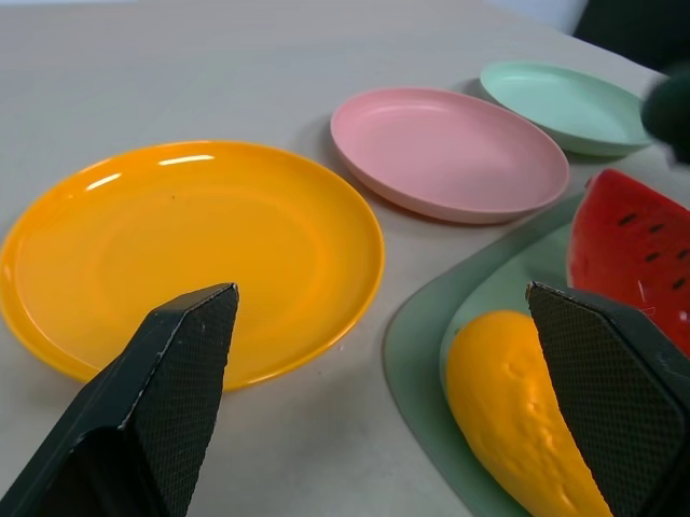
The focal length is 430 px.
farther from viewpoint the surface at [373, 318] vs the surface at [590, 369]:
The surface at [373, 318]
farther from viewpoint the surface at [125, 322] vs the surface at [321, 238]:
The surface at [321, 238]
farther from viewpoint the surface at [384, 392] vs the surface at [153, 401]:
The surface at [384, 392]
